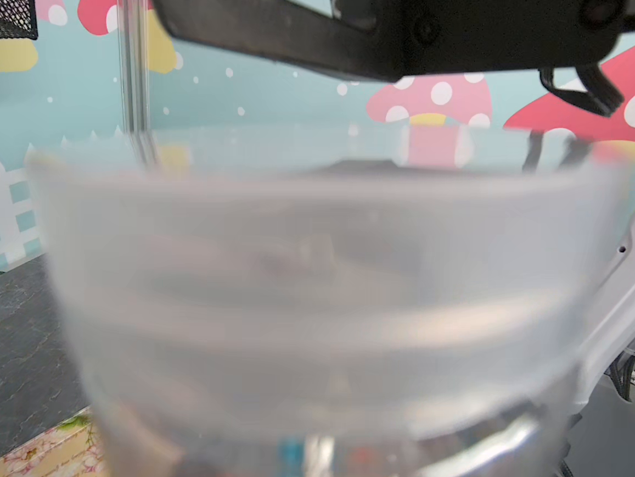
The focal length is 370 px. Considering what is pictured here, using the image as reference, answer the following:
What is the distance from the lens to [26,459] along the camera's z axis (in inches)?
14.02

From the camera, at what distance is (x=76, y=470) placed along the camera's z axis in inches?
14.10

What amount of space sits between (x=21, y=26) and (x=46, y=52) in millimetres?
229

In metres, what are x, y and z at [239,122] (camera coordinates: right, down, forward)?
(-0.154, -0.215, 0.742)

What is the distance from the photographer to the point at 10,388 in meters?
0.42

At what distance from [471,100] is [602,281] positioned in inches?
14.12

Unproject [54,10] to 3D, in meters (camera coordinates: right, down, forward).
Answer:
(-0.409, -0.330, 0.587)

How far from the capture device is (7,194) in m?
0.59

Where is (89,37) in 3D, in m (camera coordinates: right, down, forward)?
(-0.397, -0.327, 0.656)

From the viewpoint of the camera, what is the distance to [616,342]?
329 mm

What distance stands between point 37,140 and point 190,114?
26.9cm

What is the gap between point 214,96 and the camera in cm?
73.8

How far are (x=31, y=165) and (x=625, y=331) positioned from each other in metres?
0.82

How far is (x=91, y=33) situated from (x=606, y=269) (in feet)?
2.69

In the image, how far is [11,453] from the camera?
359mm

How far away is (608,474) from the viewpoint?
489mm

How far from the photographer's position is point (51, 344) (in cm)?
48.0
